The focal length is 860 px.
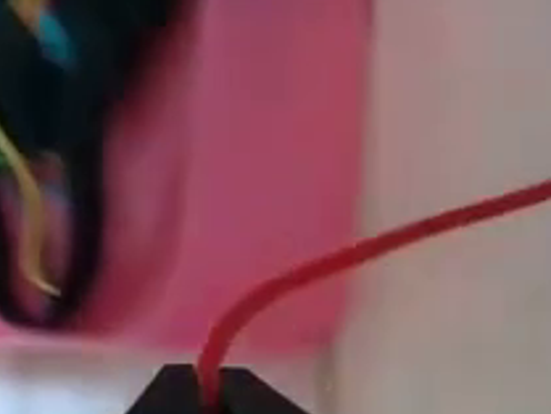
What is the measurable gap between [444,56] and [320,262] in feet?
0.18

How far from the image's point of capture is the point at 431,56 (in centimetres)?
21.4

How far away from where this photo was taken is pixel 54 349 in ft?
0.86

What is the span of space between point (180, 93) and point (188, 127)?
1.3 centimetres

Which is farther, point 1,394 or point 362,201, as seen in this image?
point 1,394

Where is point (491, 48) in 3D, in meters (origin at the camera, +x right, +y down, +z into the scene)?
(0.047, -0.035, 0.205)

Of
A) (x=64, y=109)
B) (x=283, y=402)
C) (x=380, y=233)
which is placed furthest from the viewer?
(x=64, y=109)

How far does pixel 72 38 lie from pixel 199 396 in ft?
0.57

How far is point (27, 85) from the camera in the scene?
0.26 meters

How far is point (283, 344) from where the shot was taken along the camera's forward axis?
20.7 cm

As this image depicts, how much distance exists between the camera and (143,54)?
261 millimetres

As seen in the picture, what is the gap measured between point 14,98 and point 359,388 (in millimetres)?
137

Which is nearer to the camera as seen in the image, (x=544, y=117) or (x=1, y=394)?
(x=544, y=117)

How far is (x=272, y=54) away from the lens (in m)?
0.18

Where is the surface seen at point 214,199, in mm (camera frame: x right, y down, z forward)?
(-12, -1, 162)

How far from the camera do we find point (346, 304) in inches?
8.13

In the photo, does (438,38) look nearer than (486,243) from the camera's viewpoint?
No

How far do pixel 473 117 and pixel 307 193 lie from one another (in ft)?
0.14

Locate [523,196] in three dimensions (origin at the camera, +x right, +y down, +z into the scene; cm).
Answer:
(5.1, -0.2, 19.1)

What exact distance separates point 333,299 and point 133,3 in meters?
0.11

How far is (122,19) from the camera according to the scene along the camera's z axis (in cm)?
25.1

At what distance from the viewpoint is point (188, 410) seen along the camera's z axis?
0.09 metres

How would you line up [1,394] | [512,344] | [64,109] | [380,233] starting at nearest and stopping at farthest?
[512,344] < [380,233] < [64,109] < [1,394]
